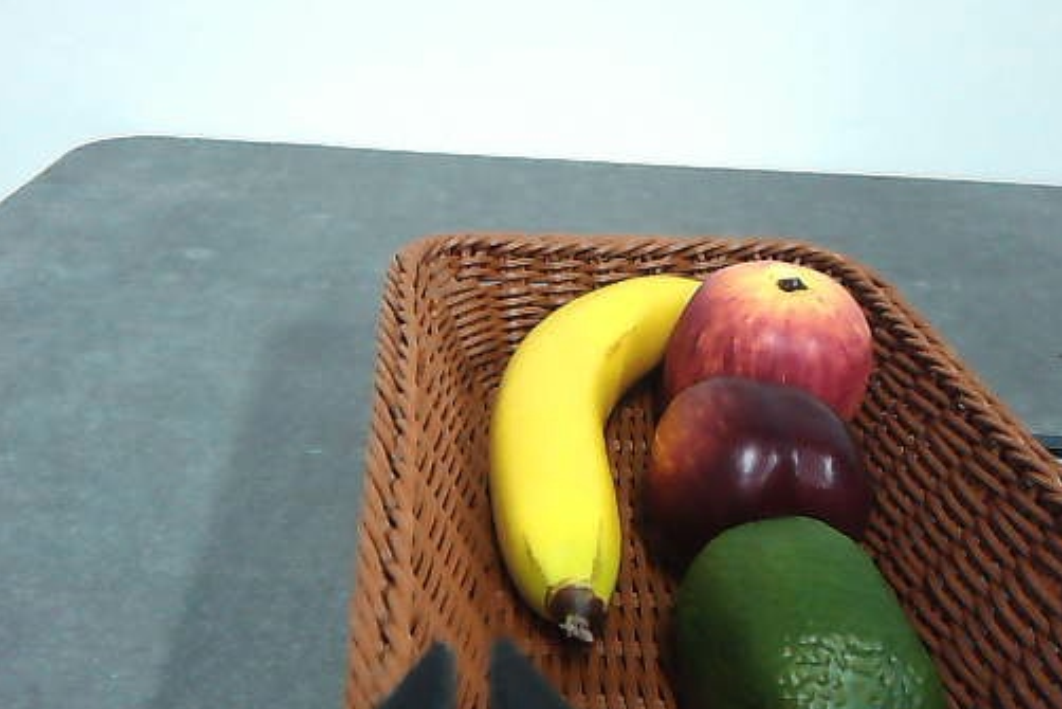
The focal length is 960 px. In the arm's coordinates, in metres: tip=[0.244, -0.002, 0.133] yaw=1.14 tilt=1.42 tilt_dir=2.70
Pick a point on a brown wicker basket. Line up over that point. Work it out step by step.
Brown wicker basket: pixel (417, 481)
Where the gripper would land: below the image
Offset right in the image ≈ -0.014 m
Offset up in the image ≈ 0.119 m
Image right, in the arm's axes = (cos(yaw), sin(yaw)) = (cos(1.14), sin(1.14)) = (0.418, 0.909)
Image up, in the arm's axes = (-sin(yaw), cos(yaw)) = (-0.909, 0.418)
Move = offset right × image right + offset up × image up = -0.014 × (0.418, 0.909) + 0.119 × (-0.909, 0.418) = (-0.114, 0.037) m
Goal = tip + move = (0.244, -0.002) + (-0.114, 0.037) = (0.130, 0.035) m
Distance to move = √((-0.114)² + 0.037²) = 0.120 m
Lined up before the move (within 0.02 m)? 0.120 ≥ 0.02, so no
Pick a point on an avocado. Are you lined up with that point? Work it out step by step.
Avocado: pixel (811, 671)
Where the gripper would land: below the image
Offset right in the image ≈ 0.073 m
Offset up in the image ≈ 0.063 m
Image right, in the arm's axes = (cos(yaw), sin(yaw)) = (cos(1.14), sin(1.14)) = (0.418, 0.909)
Image up, in the arm's axes = (-sin(yaw), cos(yaw)) = (-0.909, 0.418)
Move = offset right × image right + offset up × image up = 0.073 × (0.418, 0.909) + 0.063 × (-0.909, 0.418) = (-0.027, 0.093) m
Goal = tip + move = (0.244, -0.002) + (-0.027, 0.093) = (0.217, 0.091) m
Distance to move = √((-0.027)² + 0.093²) = 0.097 m
Lined up (within 0.02 m)? 0.097 ≥ 0.02, so no
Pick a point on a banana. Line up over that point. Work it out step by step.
Banana: pixel (561, 441)
Where the gripper would land: below the image
Offset right in the image ≈ 0.029 m
Offset up in the image ≈ 0.165 m
Image right, in the arm's axes = (cos(yaw), sin(yaw)) = (cos(1.14), sin(1.14)) = (0.418, 0.909)
Image up, in the arm's axes = (-sin(yaw), cos(yaw)) = (-0.909, 0.418)
Move = offset right × image right + offset up × image up = 0.029 × (0.418, 0.909) + 0.165 × (-0.909, 0.418) = (-0.138, 0.095) m
Goal = tip + move = (0.244, -0.002) + (-0.138, 0.095) = (0.106, 0.093) m
Distance to move = √((-0.138)² + 0.095²) = 0.168 m
Lined up before the move (within 0.02 m)? 0.168 ≥ 0.02, so no
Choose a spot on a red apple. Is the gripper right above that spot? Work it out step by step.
Red apple: pixel (768, 331)
Where the gripper would land: below the image
Offset right in the image ≈ 0.097 m
Offset up in the image ≈ 0.200 m
Image right, in the arm's axes = (cos(yaw), sin(yaw)) = (cos(1.14), sin(1.14)) = (0.418, 0.909)
Image up, in the arm's axes = (-sin(yaw), cos(yaw)) = (-0.909, 0.418)
Move = offset right × image right + offset up × image up = 0.097 × (0.418, 0.909) + 0.200 × (-0.909, 0.418) = (-0.141, 0.172) m
Goal = tip + move = (0.244, -0.002) + (-0.141, 0.172) = (0.103, 0.170) m
Distance to move = √((-0.141)² + 0.172²) = 0.222 m
Lined up (within 0.02 m)? 0.222 ≥ 0.02, so no
